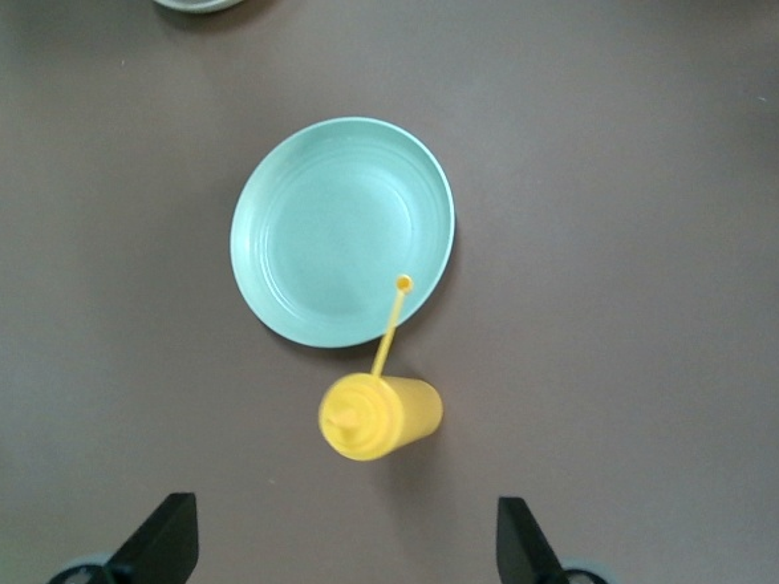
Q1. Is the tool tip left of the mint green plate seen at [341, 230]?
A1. no

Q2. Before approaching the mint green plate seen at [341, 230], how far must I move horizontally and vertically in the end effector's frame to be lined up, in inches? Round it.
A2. left 1, then up 4

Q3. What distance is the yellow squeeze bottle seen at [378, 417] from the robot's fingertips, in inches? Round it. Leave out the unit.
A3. 4

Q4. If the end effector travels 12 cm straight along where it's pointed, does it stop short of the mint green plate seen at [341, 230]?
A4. yes

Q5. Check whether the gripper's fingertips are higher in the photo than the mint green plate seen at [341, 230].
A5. no

